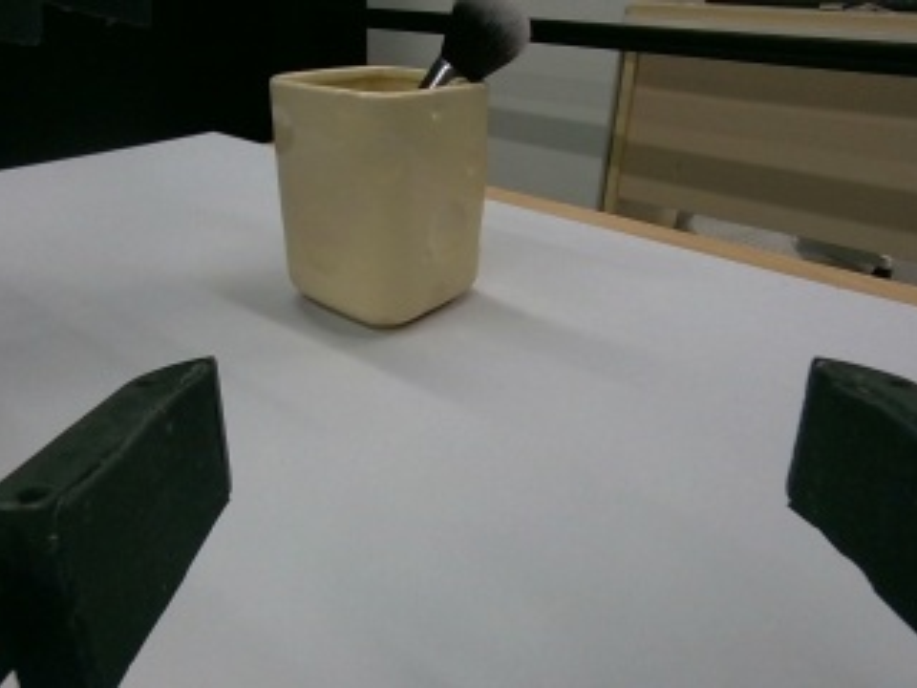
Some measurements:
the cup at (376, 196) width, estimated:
9.8 centimetres
